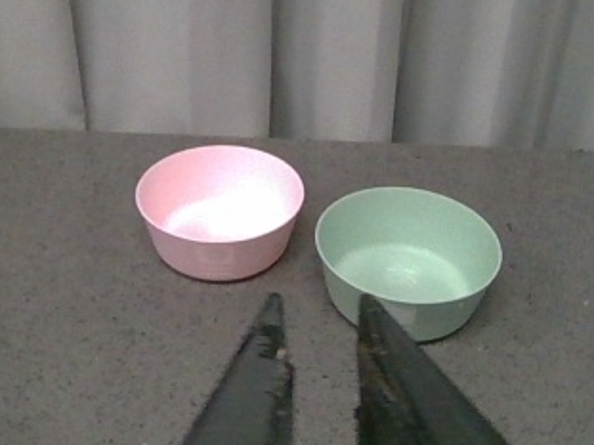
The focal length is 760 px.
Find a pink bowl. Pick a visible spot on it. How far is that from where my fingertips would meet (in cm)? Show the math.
Where the fingertips would meet: at (299, 313), depth: about 10.0 cm
Pink bowl: at (220, 209), depth: about 59.9 cm
Ahead = object depth - fingertip depth = 59.9 - 10.0 = 49.9 cm
Right of the fingertips: about -2.3 cm
Down from the fingertips: about 2.9 cm
Total distance = sqrt(ahead^2 + right^2 + down^2) = sqrt(49.9^2 + (-2.3)^2 + 2.9^2) = 50.0 cm
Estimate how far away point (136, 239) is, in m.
0.575
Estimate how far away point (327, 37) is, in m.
0.665
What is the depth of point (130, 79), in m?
0.696
